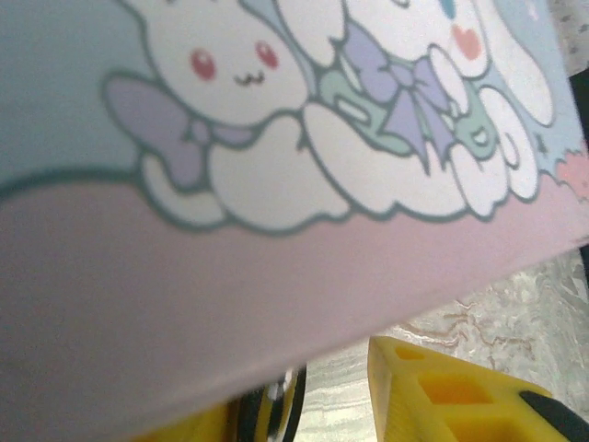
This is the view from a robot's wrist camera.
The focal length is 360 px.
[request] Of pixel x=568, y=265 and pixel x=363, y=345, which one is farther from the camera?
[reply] Pixel x=568, y=265.
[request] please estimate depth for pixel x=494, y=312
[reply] ~203 millimeters.
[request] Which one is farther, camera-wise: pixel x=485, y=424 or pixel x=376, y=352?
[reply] Pixel x=376, y=352.
